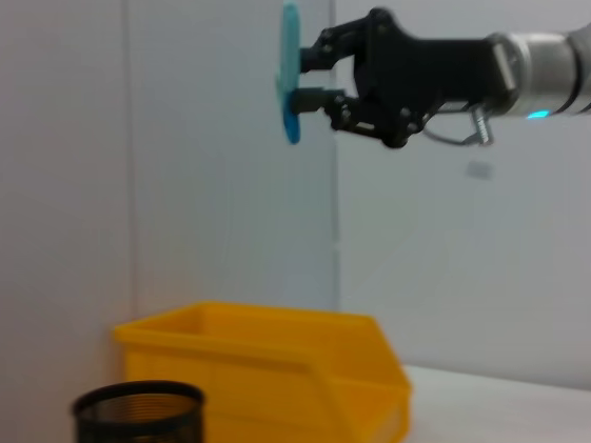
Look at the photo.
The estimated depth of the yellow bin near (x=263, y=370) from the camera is 19.0 in.
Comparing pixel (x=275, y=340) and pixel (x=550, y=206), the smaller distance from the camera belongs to pixel (x=275, y=340).
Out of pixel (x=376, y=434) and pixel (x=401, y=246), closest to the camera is pixel (x=376, y=434).
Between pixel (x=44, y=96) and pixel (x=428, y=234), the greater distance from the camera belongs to pixel (x=428, y=234).
